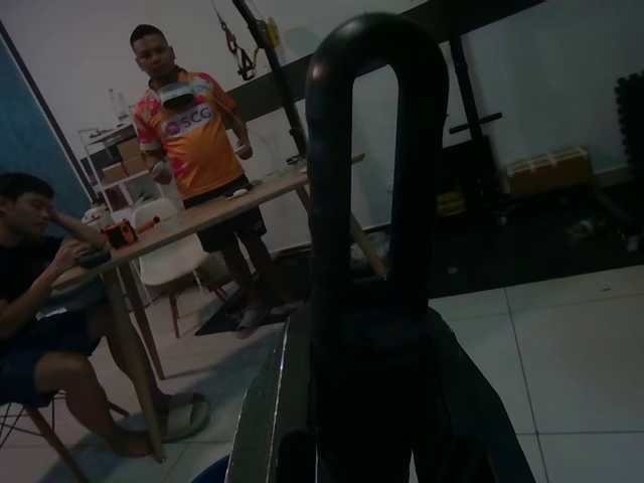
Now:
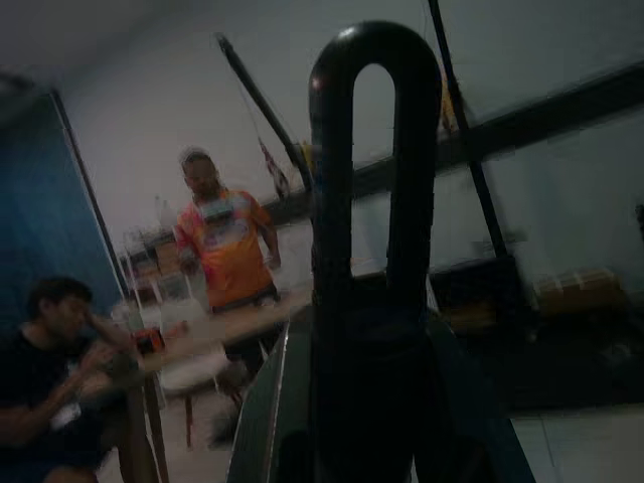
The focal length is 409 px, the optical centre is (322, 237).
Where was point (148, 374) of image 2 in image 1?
[123, 262]
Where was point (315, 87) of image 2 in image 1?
on the gripper
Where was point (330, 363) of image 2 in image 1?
on the gripper
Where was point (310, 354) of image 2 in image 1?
on the gripper
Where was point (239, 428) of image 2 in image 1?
on the gripper
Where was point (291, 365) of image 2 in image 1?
on the gripper
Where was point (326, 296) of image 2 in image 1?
on the gripper
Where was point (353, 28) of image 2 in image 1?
on the gripper
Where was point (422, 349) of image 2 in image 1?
on the gripper
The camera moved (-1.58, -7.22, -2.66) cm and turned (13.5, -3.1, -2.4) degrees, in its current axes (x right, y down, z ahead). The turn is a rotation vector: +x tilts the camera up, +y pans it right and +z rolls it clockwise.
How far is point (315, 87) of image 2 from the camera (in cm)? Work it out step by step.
In image 1: it moves with the camera, so can't triangulate
Depth ≈ 6.4 cm
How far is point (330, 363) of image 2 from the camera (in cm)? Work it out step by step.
In image 1: it moves with the camera, so can't triangulate
Depth ≈ 7.3 cm
